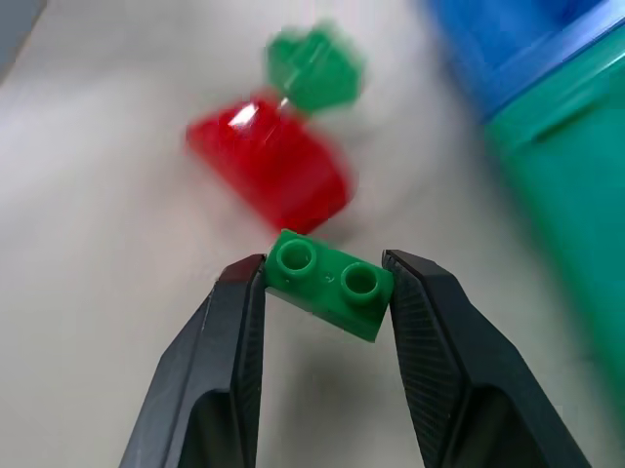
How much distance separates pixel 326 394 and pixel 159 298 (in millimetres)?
57

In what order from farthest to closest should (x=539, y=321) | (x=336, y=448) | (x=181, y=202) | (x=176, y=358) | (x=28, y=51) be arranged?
(x=28, y=51), (x=181, y=202), (x=539, y=321), (x=336, y=448), (x=176, y=358)

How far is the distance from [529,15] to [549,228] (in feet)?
0.265

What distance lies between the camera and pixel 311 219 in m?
0.125

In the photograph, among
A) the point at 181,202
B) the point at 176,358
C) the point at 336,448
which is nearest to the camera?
the point at 176,358

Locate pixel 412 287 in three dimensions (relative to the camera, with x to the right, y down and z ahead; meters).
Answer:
(0.021, 0.011, 0.079)

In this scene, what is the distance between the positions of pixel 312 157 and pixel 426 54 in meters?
0.104

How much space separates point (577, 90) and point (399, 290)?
0.251 feet

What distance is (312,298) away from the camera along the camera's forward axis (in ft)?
0.295

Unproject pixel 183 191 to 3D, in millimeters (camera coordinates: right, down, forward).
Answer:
(-44, -15, 138)

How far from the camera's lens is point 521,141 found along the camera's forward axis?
11.2 centimetres

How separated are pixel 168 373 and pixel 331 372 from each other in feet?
0.154

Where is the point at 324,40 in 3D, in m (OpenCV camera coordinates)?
(0.007, -0.076, 0.152)

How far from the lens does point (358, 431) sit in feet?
0.291

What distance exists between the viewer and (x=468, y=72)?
13.5 centimetres

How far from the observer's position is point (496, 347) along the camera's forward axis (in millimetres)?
62

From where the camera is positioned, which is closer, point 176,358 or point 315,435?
point 176,358

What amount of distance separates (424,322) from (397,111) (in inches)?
4.45

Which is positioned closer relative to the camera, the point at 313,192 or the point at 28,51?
the point at 313,192

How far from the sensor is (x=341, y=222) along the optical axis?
0.130 m

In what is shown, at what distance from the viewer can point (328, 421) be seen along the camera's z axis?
9.0cm

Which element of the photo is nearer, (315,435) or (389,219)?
(315,435)

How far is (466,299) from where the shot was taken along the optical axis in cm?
7.2
